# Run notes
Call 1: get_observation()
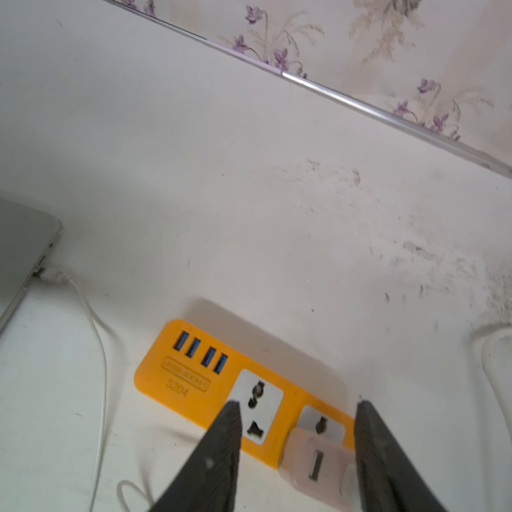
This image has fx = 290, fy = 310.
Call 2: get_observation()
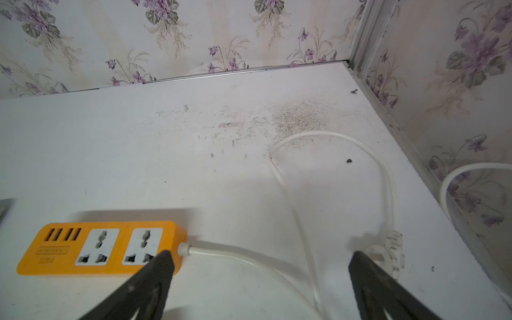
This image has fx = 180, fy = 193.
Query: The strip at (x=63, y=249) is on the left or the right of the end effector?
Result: left
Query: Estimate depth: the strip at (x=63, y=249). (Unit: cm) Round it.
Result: 19 centimeters
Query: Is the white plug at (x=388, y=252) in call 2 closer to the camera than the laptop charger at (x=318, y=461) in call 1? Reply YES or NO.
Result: NO
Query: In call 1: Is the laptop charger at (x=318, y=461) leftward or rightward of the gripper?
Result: right
